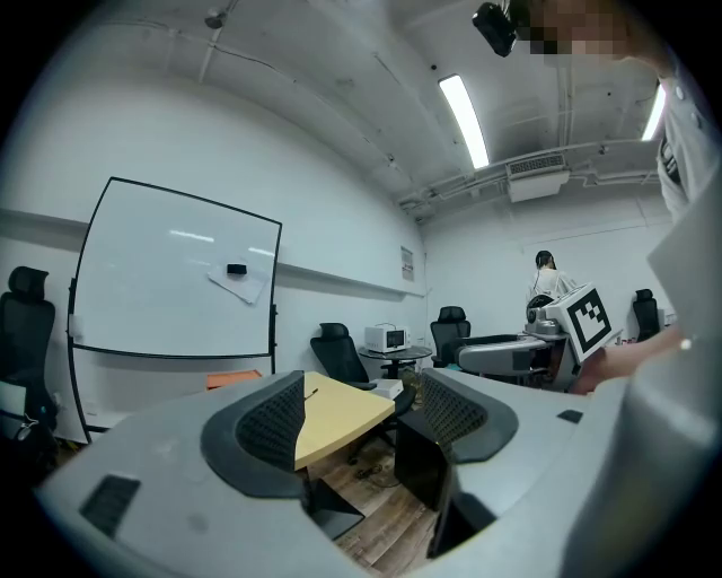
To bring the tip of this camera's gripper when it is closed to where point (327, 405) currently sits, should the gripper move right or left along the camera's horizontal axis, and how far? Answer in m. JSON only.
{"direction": "left", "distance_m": 0.140}

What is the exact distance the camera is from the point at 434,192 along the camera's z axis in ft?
7.310

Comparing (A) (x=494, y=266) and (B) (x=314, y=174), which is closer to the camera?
(B) (x=314, y=174)

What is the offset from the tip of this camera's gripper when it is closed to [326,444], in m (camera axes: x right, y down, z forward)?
(-0.103, 0.349, 0.233)

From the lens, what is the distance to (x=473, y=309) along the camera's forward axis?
2.569 metres

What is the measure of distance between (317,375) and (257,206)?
123.5 centimetres

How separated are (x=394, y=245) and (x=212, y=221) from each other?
7.179 feet

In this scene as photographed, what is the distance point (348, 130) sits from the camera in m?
1.489

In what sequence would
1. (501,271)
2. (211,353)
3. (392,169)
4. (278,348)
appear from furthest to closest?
(501,271) → (392,169) → (278,348) → (211,353)

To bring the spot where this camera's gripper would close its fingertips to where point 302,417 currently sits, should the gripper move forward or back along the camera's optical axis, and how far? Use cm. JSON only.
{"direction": "back", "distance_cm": 3.4}

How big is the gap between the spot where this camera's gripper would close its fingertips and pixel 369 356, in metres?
1.481

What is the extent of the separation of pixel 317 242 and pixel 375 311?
45.04 inches

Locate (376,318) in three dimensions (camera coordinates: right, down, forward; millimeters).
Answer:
(164, 397, 2159)

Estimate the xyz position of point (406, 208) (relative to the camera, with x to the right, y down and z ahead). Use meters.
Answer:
(0.782, -1.445, 2.871)

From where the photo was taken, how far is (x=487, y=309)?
2.405 meters

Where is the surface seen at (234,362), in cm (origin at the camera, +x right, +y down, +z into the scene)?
(-90.2, 52.4, 96.7)

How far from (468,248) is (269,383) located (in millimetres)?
3388

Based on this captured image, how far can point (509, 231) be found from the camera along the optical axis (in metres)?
2.266

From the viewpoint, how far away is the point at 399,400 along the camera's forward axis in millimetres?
1073

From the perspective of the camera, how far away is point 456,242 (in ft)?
9.546

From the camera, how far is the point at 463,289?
8.970 ft

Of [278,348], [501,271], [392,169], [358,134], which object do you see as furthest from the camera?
[501,271]

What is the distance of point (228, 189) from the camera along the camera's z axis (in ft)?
2.957

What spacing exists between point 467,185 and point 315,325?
303.8 centimetres

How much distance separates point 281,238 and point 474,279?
290.5 centimetres

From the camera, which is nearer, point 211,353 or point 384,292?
point 211,353

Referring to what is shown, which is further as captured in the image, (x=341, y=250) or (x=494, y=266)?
(x=494, y=266)
